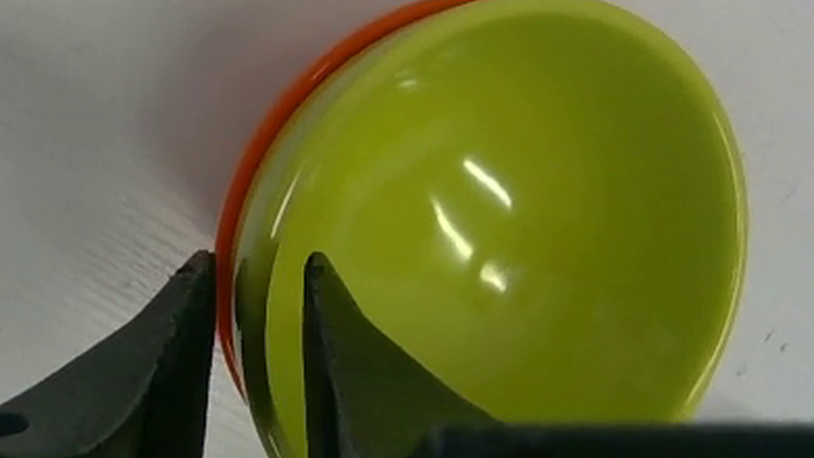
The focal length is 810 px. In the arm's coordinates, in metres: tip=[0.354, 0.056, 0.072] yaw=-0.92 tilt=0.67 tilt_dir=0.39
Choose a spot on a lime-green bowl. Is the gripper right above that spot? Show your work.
Lime-green bowl: pixel (517, 182)
Spot straight below the gripper: (251, 313)
Error right in the picture ≈ 0.063 m
Error up in the picture ≈ 0.017 m
Picture right, in the arm's axes = (cos(yaw), sin(yaw)) = (cos(-0.92), sin(-0.92)) = (0.606, -0.796)
Picture up, in the arm's axes = (-sin(yaw), cos(yaw)) = (0.796, 0.606)
Move = error right × picture right + error up × picture up = 0.063 × (0.606, -0.796) + 0.017 × (0.796, 0.606) = (0.052, -0.040) m
New position = tip + move = (0.354, 0.056) + (0.052, -0.040) = (0.406, 0.016) m
Distance to move = √(0.052² + (-0.040)²) = 0.066 m
Lined up (within 0.02 m)? 0.066 ≥ 0.02, so no
